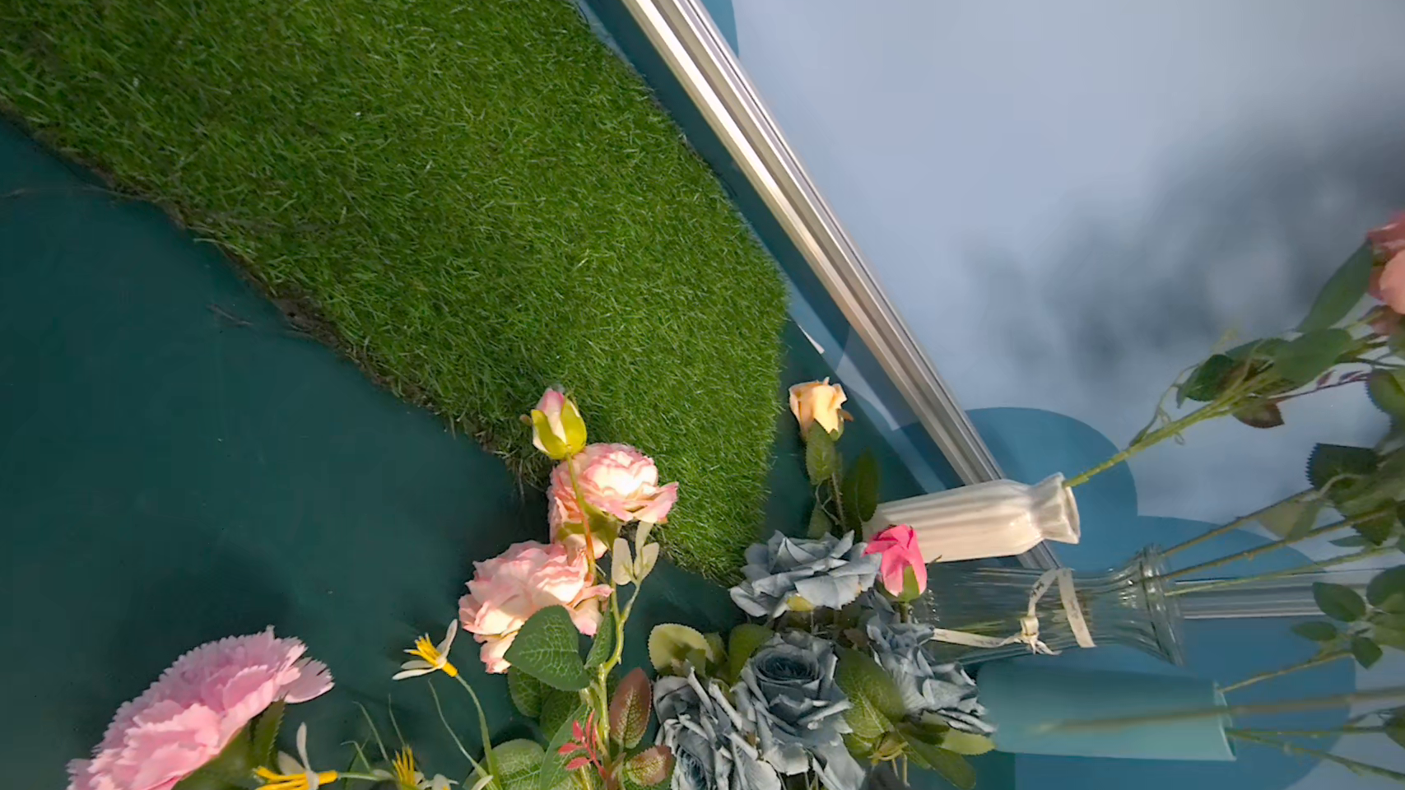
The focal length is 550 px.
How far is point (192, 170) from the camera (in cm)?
22.5
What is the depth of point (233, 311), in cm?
23.1
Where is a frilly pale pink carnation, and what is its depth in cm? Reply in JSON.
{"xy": [230, 677], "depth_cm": 18.3}
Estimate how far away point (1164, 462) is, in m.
0.568
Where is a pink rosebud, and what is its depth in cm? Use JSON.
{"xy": [905, 550], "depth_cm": 42.0}
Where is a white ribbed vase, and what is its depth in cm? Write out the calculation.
Location: (993, 519)
Edges: (966, 487), (977, 559)
Size in pixels = sqrt((977 - 966)^2 + (559 - 487)^2) = 73 px
Physical size ≈ 5.6 cm
Depth = focal length * physical size / size in pixels = 550 * 5.6 / 73 = 42.2 cm
